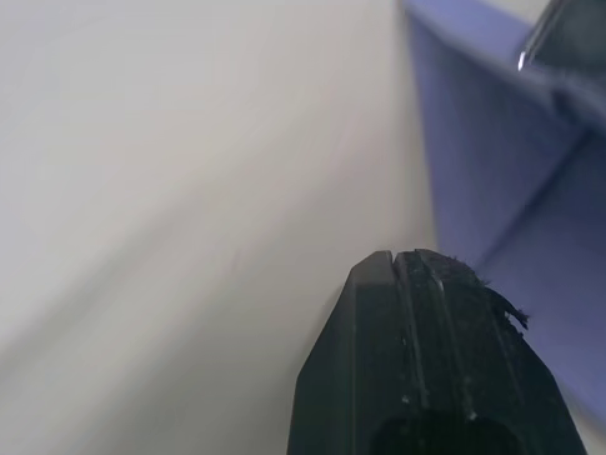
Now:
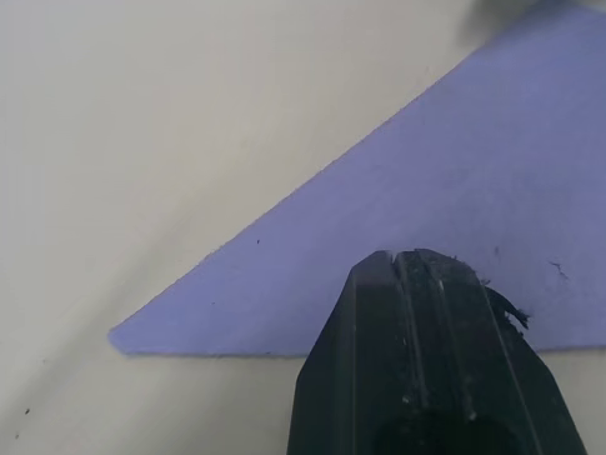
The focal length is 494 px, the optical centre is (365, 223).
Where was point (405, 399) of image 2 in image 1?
on the gripper
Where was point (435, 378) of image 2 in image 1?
on the gripper
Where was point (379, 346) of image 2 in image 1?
on the gripper
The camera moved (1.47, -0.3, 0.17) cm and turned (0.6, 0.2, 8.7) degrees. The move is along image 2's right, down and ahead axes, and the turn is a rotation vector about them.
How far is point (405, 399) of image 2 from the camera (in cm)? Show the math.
Match in image 1: it moves with the camera, so can't triangulate
Estimated depth ≈ 5.8 cm
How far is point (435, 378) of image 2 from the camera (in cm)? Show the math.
Match in image 1: it moves with the camera, so can't triangulate
Estimated depth ≈ 6.0 cm
